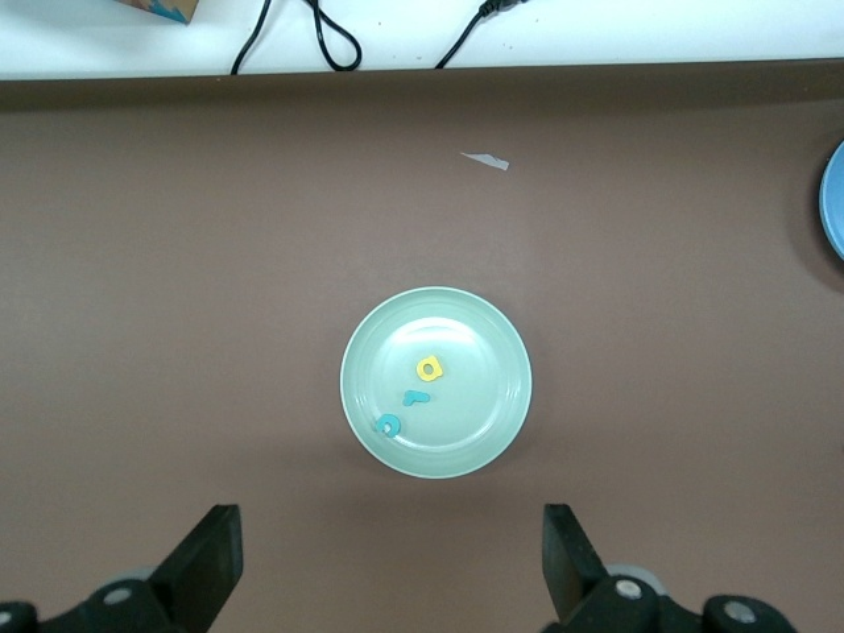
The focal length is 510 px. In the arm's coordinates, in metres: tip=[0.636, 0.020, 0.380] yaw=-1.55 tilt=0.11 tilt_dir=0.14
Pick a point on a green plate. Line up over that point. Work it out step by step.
Green plate: pixel (482, 422)
Going straight down, the gripper lands at: (422, 389)
Gap right in the picture: about 0.062 m
Gap up in the picture: about -0.035 m
Picture right, in the arm's axes = (cos(yaw), sin(yaw)) = (cos(-1.55), sin(-1.55)) = (0.021, -1.000)
Picture up, in the arm's axes = (-sin(yaw), cos(yaw)) = (1.000, 0.021)
Move = gap right * picture right + gap up * picture up = 0.062 * (0.021, -1.000) + (-0.035) * (1.000, 0.021) = (-0.034, -0.063) m
Target = tip + move = (0.636, 0.020) + (-0.034, -0.063) = (0.602, -0.043) m
Distance to move = sqrt((-0.034)^2 + (-0.063)^2) = 0.072 m
Lined up already (within 0.02 m)? 0.072 >= 0.02, so no
